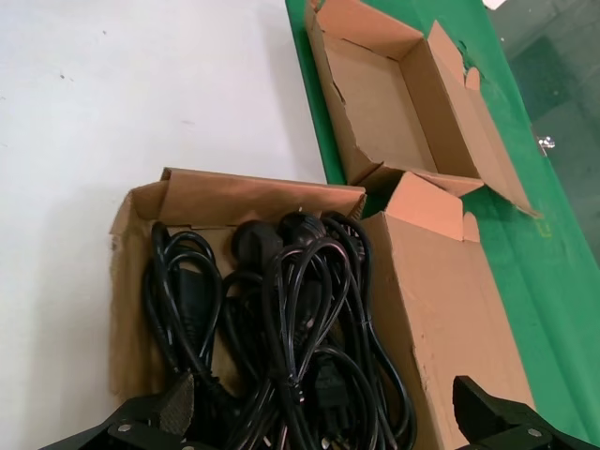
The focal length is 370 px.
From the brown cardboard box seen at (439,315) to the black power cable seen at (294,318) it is 6.7 inches.
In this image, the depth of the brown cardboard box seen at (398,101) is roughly 20.3 inches.
